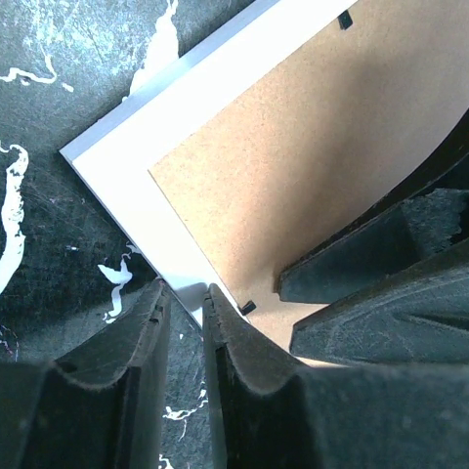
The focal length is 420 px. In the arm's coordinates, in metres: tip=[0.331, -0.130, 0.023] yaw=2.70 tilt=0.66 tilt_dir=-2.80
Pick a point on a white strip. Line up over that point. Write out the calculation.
White strip: at (16, 171)
Where the gripper would land: (182, 287)
Error right in the image ≈ -0.047 m
Error up in the image ≈ 0.046 m
Image right, in the arm's axes = (cos(yaw), sin(yaw)) = (cos(2.70), sin(2.70)) = (-0.904, 0.427)
Image up, in the arm's axes = (-sin(yaw), cos(yaw)) = (-0.427, -0.904)
Move = error right * image right + error up * image up = -0.047 * (-0.904, 0.427) + 0.046 * (-0.427, -0.904) = (0.023, -0.062) m
Target = tip + move = (0.331, -0.130) + (0.023, -0.062) = (0.354, -0.192) m
Length of the move = sqrt(0.023^2 + (-0.062)^2) = 0.066 m
Lined up to begin with (within 0.02 m)? 0.066 >= 0.02, so no
